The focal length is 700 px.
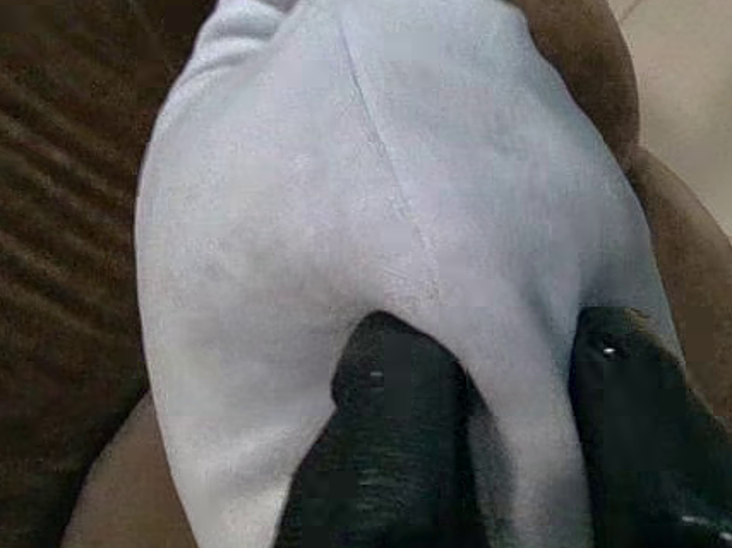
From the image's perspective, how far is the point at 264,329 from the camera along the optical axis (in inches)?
3.91

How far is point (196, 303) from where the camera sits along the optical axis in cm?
10.9

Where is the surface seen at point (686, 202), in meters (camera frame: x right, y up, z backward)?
(0.259, 0.058, -0.539)

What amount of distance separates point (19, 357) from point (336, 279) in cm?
59.5

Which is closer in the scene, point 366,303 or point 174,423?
point 366,303

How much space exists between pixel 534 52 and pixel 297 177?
5.2 centimetres

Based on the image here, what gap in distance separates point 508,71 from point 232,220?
47 mm

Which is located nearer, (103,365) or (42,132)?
(42,132)

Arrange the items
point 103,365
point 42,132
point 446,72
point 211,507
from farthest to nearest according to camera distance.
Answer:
point 103,365
point 42,132
point 211,507
point 446,72

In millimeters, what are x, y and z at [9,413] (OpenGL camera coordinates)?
(-297, -117, -618)

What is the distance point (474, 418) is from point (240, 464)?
0.185 ft

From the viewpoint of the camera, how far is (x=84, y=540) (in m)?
0.649

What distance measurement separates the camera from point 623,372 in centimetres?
6.7

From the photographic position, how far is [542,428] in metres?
0.067

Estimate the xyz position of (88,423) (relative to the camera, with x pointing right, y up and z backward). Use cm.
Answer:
(-25.2, -13.7, -66.6)

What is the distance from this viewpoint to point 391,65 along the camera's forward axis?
0.096 metres

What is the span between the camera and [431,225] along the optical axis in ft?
0.244

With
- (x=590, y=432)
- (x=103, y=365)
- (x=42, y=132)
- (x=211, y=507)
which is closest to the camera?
(x=590, y=432)

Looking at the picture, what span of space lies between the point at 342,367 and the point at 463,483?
0.019m

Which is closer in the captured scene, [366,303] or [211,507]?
[366,303]

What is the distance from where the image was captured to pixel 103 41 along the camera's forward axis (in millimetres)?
524

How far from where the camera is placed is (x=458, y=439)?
0.065 meters

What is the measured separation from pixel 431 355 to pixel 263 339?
3.6 cm
